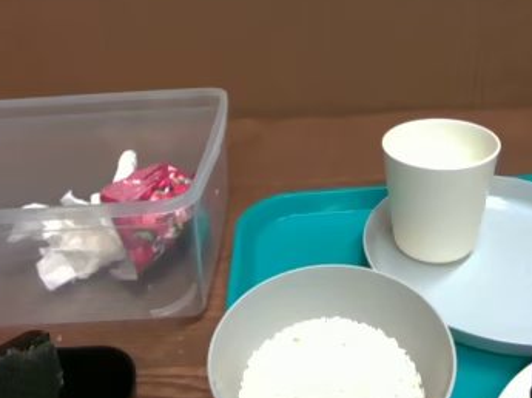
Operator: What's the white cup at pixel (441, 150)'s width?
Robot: 6.3 cm
